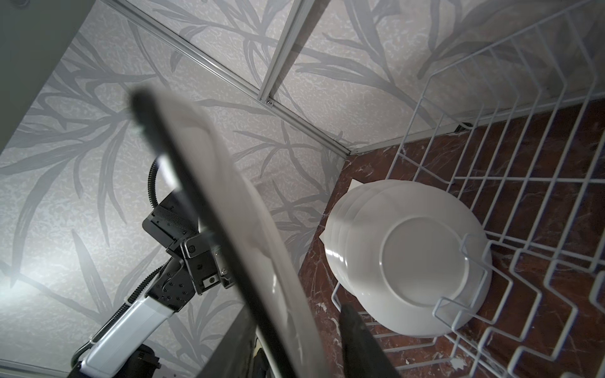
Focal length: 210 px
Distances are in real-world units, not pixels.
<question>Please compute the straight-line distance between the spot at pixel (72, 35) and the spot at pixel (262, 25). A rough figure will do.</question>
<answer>60cm</answer>
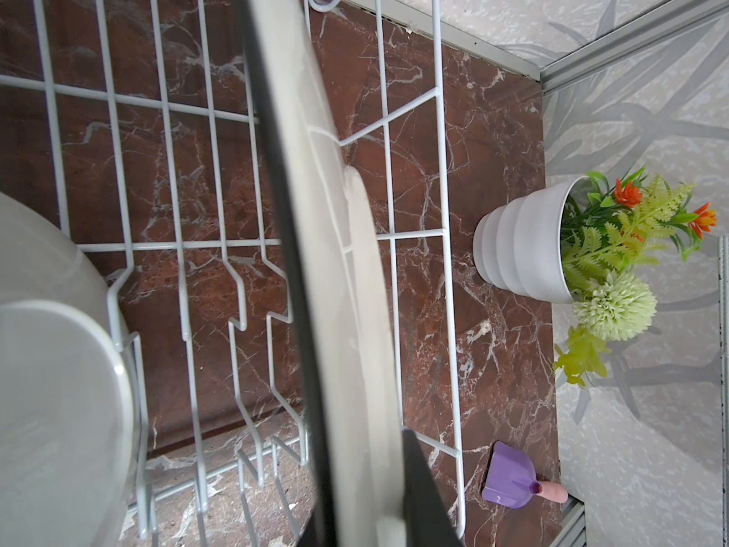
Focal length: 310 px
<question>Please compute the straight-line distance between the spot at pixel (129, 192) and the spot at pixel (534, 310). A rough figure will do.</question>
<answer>50cm</answer>
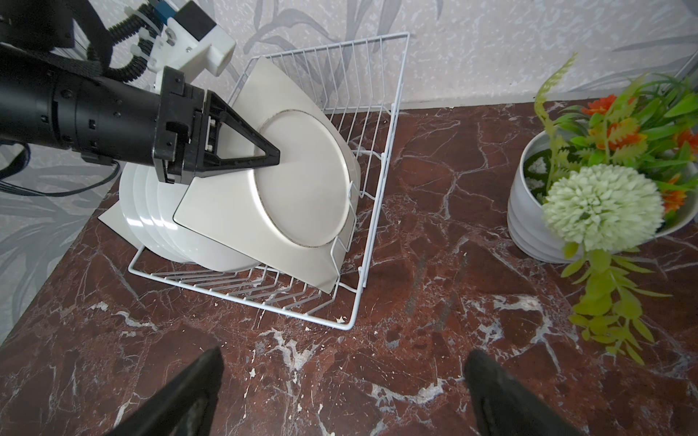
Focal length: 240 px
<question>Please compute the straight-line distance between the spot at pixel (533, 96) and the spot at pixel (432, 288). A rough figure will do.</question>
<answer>40cm</answer>
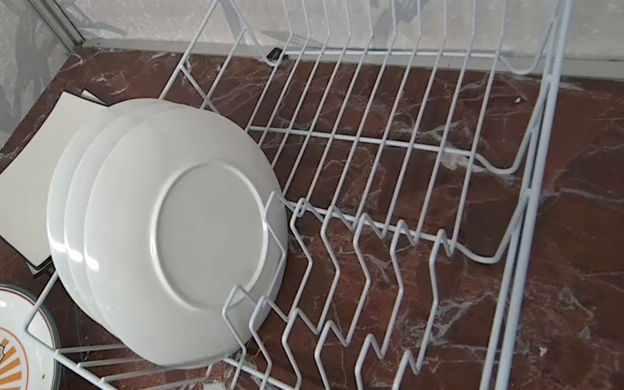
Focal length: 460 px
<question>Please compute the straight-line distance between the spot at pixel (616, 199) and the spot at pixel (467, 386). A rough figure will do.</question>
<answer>18cm</answer>
